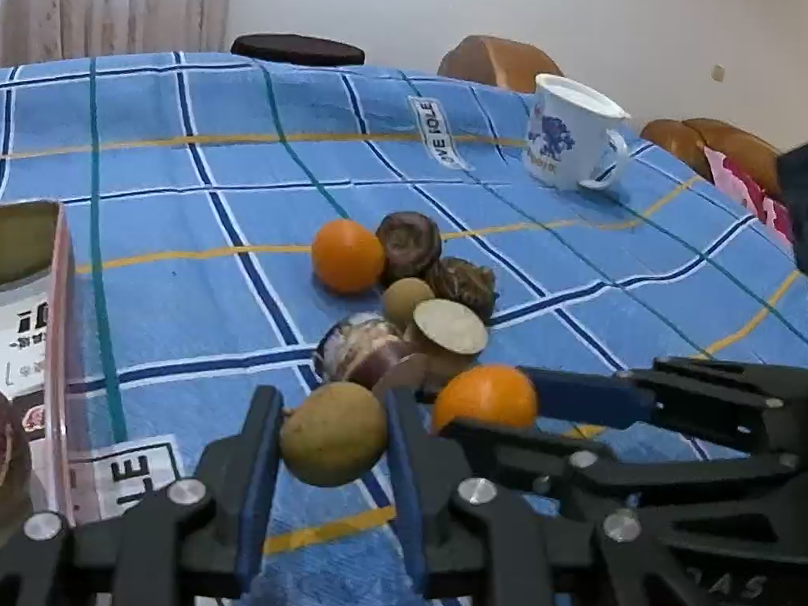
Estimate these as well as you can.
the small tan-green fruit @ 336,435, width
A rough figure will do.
27 mm

